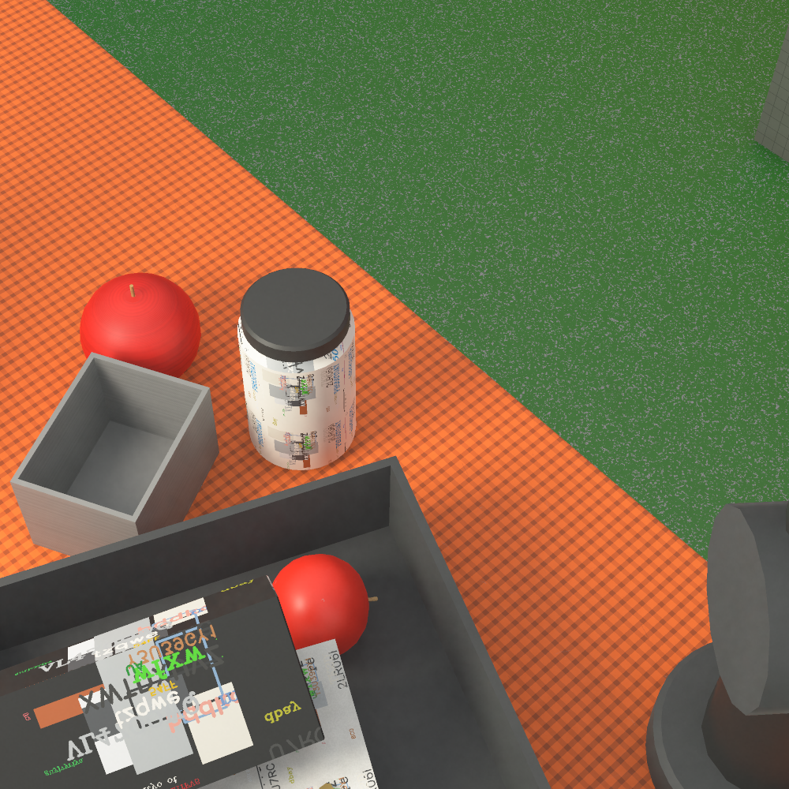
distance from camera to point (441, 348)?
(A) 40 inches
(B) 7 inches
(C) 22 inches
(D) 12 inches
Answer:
A
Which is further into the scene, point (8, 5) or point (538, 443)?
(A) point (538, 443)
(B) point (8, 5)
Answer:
B
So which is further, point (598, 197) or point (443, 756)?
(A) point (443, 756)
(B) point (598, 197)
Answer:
B
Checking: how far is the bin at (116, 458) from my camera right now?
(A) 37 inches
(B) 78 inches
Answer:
A
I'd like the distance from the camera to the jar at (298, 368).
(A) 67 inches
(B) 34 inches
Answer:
B
